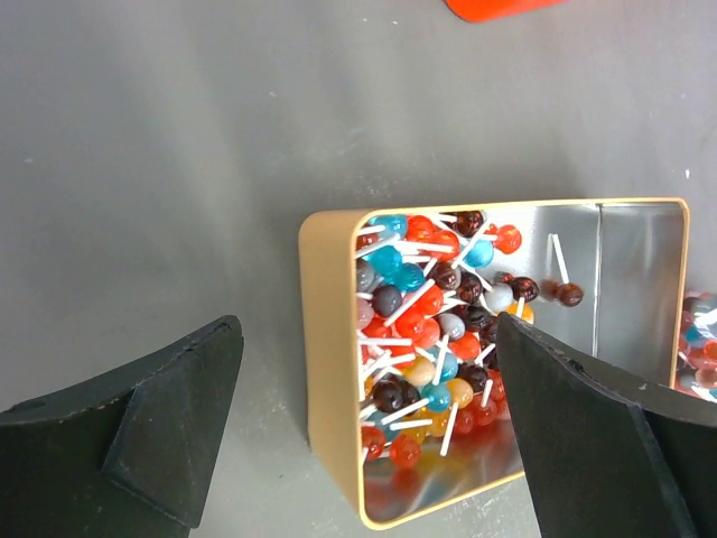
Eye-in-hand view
Q: Estimate the distance between the camera and pixel (164, 191). [inches] Round it. Write numbers in words.
A: six inches
Q: Estimate the distance between the camera and pixel (443, 494). [inches] Round it. Write numbers in words.
A: seven inches
Q: Estimate the distance between the camera and pixel (474, 240). [inches] Round it. Write numbers in words.
A: eight inches
Q: Estimate the distance between the camera and pixel (264, 297). [inches] Round it. Write numbers in words.
A: seven inches
Q: Estimate the distance between the camera and pixel (343, 120). [inches] Round it. Write numbers in words.
A: seven inches
Q: Estimate the distance between the camera and pixel (64, 344). [inches] Round it. Write numbers in words.
A: six inches
Q: In this photo, does pixel (674, 463) lie less than 1 inch from the point the shot was taken from?
A: no
Q: Find the distance between pixel (443, 494) and pixel (164, 191). [inches] Round it. Write numbers in words.
A: six inches
